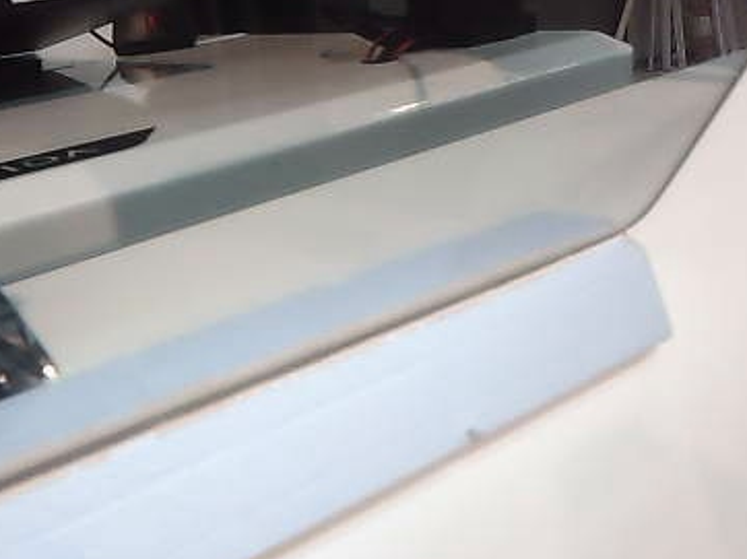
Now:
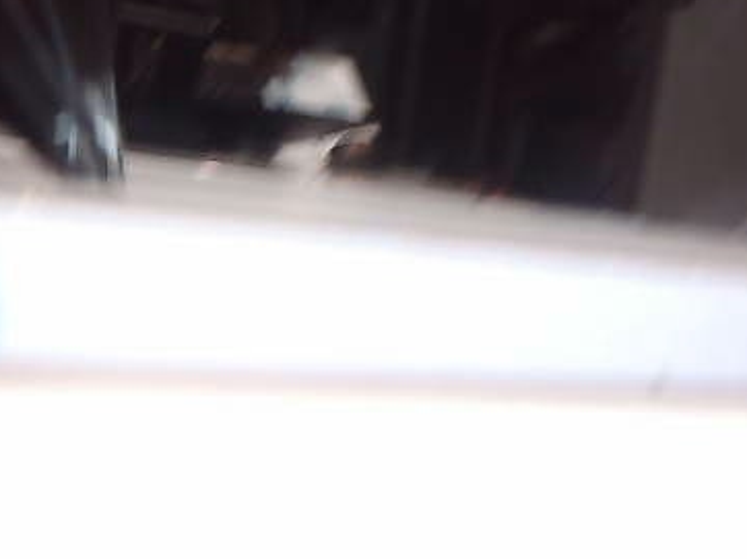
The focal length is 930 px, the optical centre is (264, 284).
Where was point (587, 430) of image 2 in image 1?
out of view
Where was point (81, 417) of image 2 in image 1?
out of view
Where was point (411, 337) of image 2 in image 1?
out of view
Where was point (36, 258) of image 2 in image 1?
out of view
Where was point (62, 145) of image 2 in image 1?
moved
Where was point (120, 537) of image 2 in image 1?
out of view
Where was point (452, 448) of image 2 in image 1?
out of view
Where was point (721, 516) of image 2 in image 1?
out of view
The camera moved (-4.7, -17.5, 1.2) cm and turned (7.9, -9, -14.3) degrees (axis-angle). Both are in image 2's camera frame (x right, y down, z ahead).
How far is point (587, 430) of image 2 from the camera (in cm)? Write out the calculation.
Match in image 1: out of view, so can't triangulate
Depth by eye: about 15.6 cm
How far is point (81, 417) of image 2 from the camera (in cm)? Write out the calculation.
Match in image 1: out of view, so can't triangulate
Depth by eye: about 12.8 cm
